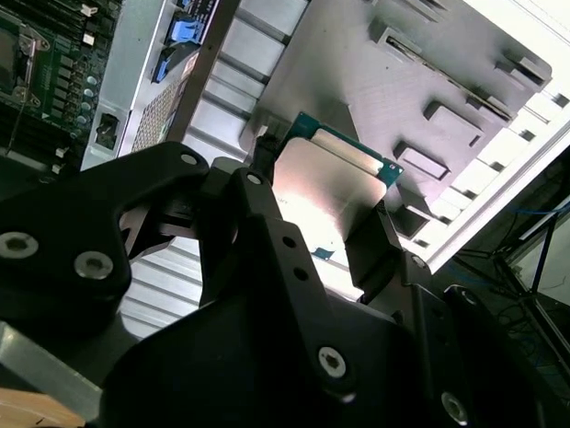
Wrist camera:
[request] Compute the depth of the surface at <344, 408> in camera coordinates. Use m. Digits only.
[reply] 0.062
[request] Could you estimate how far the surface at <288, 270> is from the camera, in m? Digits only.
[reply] 0.080
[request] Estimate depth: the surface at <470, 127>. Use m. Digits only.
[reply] 0.338
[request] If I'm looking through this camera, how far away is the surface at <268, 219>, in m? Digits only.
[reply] 0.094
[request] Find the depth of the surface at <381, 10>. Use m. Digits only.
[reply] 0.293
